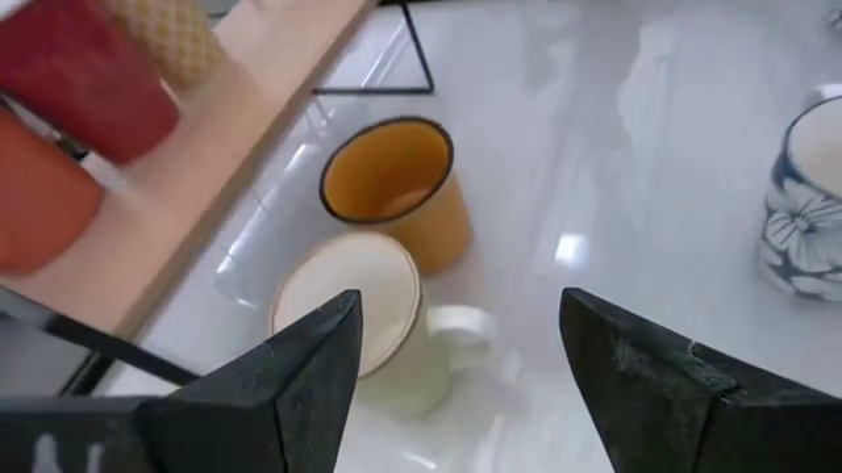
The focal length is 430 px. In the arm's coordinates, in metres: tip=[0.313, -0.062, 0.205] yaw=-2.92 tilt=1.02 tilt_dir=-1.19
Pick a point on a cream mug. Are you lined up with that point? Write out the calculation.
Cream mug: at (384, 297)
Going straight down, the gripper lands at: (525, 464)
Offset right in the picture ~ -0.061 m
Offset up in the picture ~ 0.070 m
Picture right, in the arm's axes = (cos(yaw), sin(yaw)) = (cos(-2.92), sin(-2.92)) = (-0.976, -0.220)
Picture up, in the arm's axes = (-sin(yaw), cos(yaw)) = (0.220, -0.976)
Move = offset right * picture right + offset up * picture up = -0.061 * (-0.976, -0.220) + 0.070 * (0.220, -0.976) = (0.075, -0.055) m
Target = tip + move = (0.313, -0.062) + (0.075, -0.055) = (0.388, -0.117) m
Length of the move = sqrt(0.075**2 + (-0.055)**2) = 0.093 m
Lined up (within 0.02 m)? 0.093 >= 0.02, so no
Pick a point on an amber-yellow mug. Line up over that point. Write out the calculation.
Amber-yellow mug: at (395, 184)
Going straight down, the gripper lands at: (525, 464)
Offset right in the picture ~ -0.086 m
Offset up in the picture ~ 0.240 m
Picture right, in the arm's axes = (cos(yaw), sin(yaw)) = (cos(-2.92), sin(-2.92)) = (-0.976, -0.220)
Picture up, in the arm's axes = (-sin(yaw), cos(yaw)) = (0.220, -0.976)
Move = offset right * picture right + offset up * picture up = -0.086 * (-0.976, -0.220) + 0.240 * (0.220, -0.976) = (0.137, -0.215) m
Target = tip + move = (0.313, -0.062) + (0.137, -0.215) = (0.450, -0.277) m
Length of the move = sqrt(0.137**2 + (-0.215)**2) = 0.255 m
Lined up before moving (within 0.02 m)? 0.255 >= 0.02, so no
